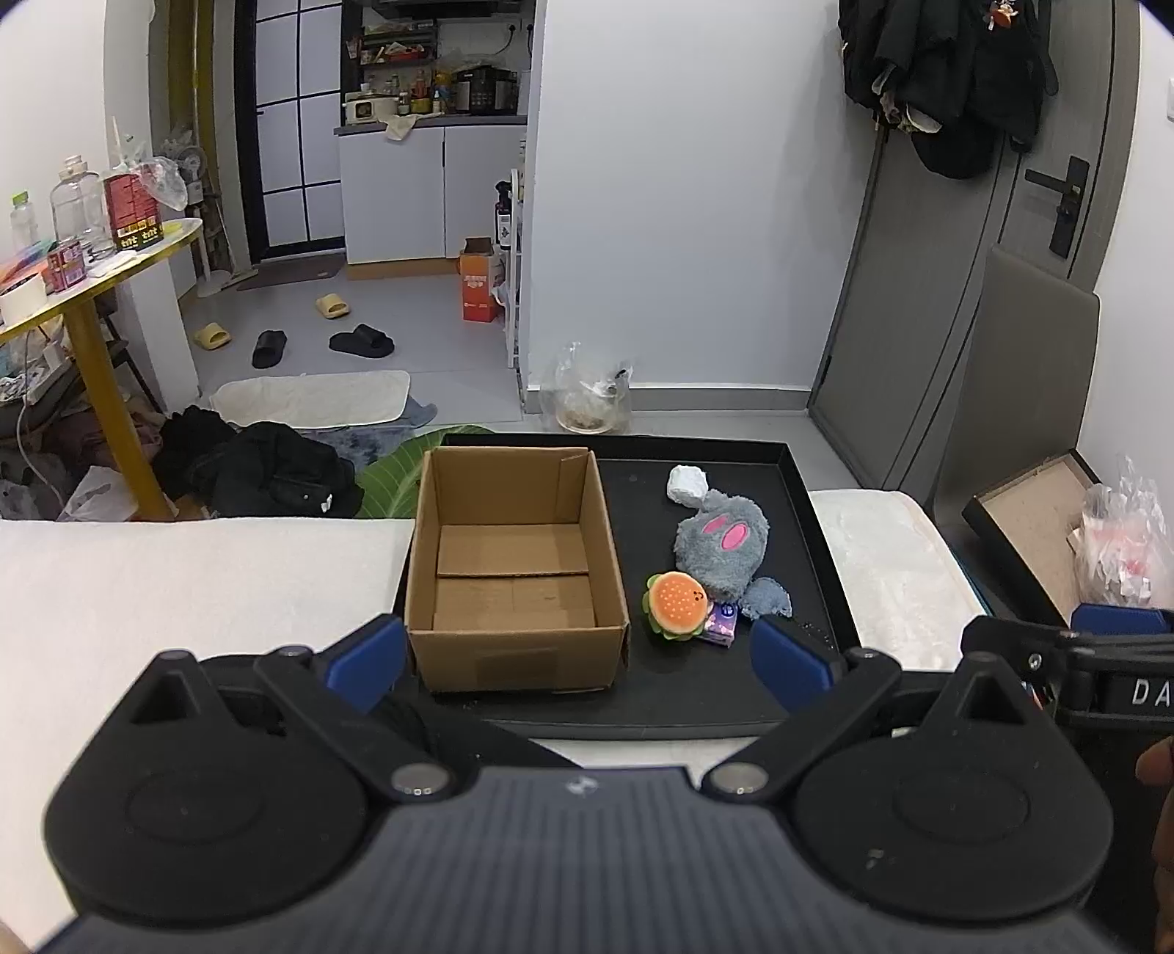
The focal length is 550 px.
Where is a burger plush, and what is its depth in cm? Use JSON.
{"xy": [676, 603], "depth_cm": 41.0}
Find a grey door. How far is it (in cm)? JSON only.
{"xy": [976, 243], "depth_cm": 82.1}
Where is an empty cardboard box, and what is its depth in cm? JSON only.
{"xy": [516, 566], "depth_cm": 47.5}
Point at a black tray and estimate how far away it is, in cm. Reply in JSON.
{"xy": [799, 514], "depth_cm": 54.7}
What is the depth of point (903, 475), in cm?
117.1
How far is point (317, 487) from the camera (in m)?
1.00
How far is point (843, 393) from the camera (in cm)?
140.9
